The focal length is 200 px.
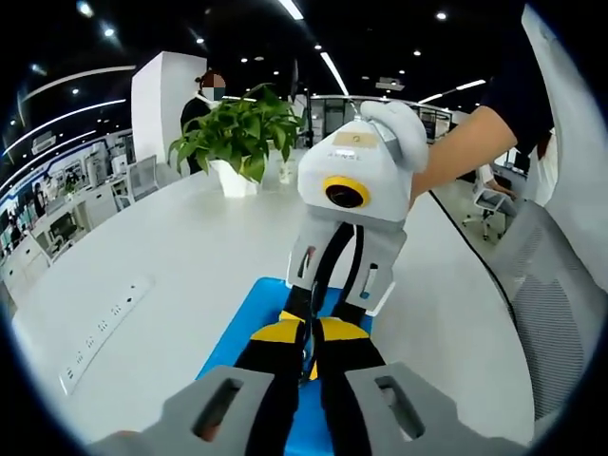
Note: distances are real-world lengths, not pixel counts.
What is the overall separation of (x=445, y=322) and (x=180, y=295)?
0.37 metres

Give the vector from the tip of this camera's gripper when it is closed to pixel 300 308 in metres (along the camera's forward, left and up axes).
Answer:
(0.029, 0.009, -0.002)

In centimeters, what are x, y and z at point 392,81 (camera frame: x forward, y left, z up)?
(381.5, -221.5, 385.0)

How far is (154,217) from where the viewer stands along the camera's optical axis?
50.8 cm

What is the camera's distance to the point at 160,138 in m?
2.08

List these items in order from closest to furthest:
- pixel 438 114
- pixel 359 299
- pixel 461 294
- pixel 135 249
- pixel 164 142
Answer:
pixel 359 299 < pixel 461 294 < pixel 135 249 < pixel 164 142 < pixel 438 114

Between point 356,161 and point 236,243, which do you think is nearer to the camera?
point 356,161

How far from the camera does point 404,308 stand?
8.79 inches

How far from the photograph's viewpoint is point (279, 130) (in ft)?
1.61

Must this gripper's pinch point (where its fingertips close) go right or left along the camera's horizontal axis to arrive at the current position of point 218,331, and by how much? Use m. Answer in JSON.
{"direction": "left", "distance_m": 0.109}

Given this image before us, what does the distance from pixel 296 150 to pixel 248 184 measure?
113.5 centimetres

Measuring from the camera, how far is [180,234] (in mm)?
406

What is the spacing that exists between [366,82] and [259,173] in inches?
218.30

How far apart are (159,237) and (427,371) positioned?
1.858 ft

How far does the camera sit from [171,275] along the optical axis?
0.28 metres

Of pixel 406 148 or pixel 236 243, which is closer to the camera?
pixel 406 148

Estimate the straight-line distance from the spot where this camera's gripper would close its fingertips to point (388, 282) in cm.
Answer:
6.0

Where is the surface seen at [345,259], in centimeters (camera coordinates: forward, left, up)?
(32.1, -6.1, -5.0)

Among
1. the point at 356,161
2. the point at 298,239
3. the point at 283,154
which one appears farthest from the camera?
the point at 283,154

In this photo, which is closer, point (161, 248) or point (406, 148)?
point (406, 148)

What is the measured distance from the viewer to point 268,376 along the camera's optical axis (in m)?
0.06

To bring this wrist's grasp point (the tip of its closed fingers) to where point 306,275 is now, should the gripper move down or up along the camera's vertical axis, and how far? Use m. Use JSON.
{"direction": "up", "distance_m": 0.023}

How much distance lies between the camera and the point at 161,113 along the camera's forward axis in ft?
6.31

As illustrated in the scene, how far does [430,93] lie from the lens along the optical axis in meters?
3.82

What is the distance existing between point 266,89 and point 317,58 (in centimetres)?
414.6

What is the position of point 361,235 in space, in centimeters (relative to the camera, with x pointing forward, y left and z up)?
(15.2, -4.2, -0.5)

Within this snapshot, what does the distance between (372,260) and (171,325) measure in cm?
25.3
